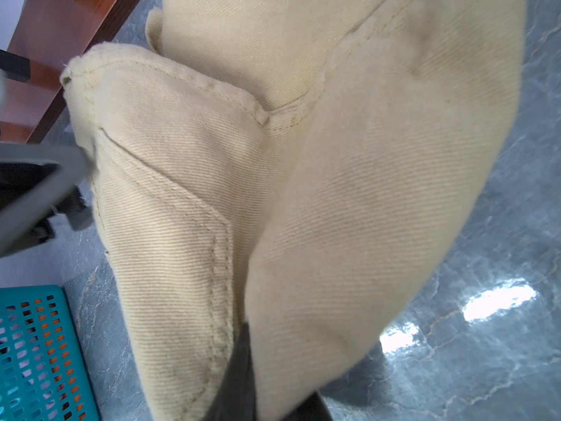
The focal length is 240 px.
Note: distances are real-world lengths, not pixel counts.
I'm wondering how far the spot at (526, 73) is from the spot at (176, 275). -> 17.7 cm.
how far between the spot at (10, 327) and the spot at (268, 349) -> 36.2 cm.
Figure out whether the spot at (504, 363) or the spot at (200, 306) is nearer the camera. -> The spot at (200, 306).
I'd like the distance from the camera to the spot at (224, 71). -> 15.0 cm.
